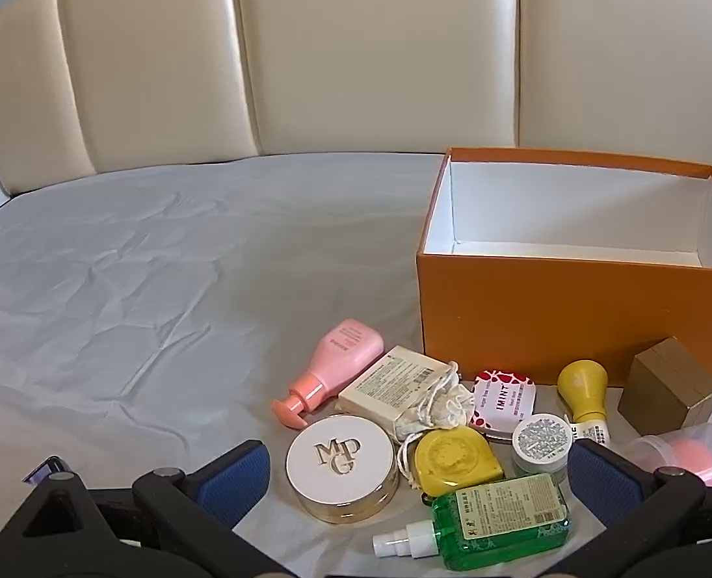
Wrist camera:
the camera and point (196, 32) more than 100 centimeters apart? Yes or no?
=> no
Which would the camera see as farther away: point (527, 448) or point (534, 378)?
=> point (534, 378)
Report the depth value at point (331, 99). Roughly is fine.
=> 76 centimeters
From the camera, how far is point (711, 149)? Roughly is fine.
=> 59 centimeters
